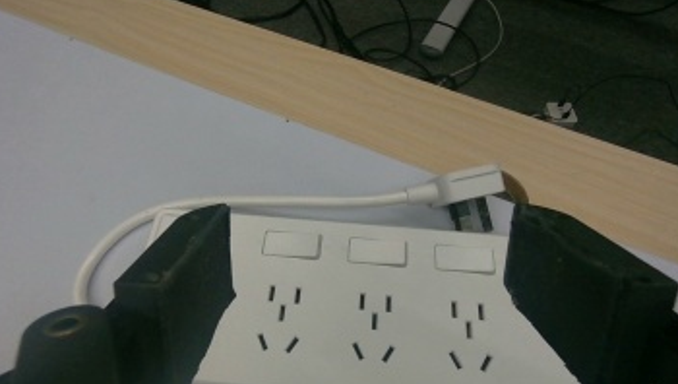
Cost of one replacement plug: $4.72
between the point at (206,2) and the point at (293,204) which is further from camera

the point at (206,2)

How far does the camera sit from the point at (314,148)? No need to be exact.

283mm

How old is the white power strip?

Can't tell from the photo

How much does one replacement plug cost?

One replacement plug costs $4.72.

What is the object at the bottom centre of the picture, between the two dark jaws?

It is a white power strip with switches and sockets.

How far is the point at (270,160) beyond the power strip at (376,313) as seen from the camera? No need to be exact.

79mm

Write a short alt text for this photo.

Gripper jaws around a white power strip

